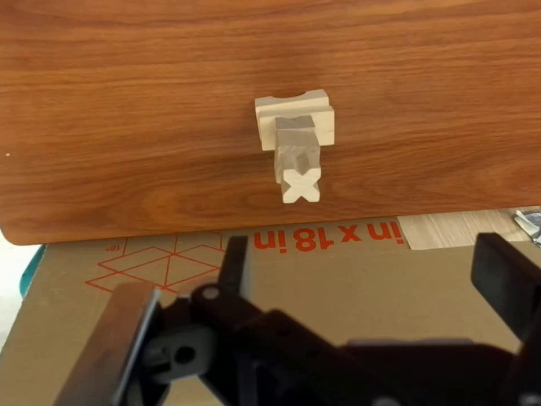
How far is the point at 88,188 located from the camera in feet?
1.310

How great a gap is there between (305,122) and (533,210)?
0.946ft

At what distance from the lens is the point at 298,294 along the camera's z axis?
1.246ft

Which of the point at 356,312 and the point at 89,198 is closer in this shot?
the point at 356,312

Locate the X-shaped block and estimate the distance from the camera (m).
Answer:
(302, 185), 0.263 m

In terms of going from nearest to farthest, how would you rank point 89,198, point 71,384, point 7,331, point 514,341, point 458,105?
point 71,384 → point 514,341 → point 458,105 → point 89,198 → point 7,331

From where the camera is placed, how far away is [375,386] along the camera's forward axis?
7.2cm

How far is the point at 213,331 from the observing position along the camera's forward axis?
0.107 m

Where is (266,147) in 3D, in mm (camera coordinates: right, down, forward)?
(-3, -45, 336)

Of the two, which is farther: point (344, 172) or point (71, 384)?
point (344, 172)

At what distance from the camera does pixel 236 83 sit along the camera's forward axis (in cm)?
35.5

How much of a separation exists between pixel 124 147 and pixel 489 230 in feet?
1.204

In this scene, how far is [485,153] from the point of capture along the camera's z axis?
39.2 cm

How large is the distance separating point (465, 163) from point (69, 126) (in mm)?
369

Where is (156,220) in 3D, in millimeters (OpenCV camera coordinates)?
(-113, 18, 419)

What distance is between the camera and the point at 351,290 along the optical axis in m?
0.379

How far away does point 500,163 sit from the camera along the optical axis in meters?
0.397

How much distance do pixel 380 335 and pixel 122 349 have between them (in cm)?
29.3
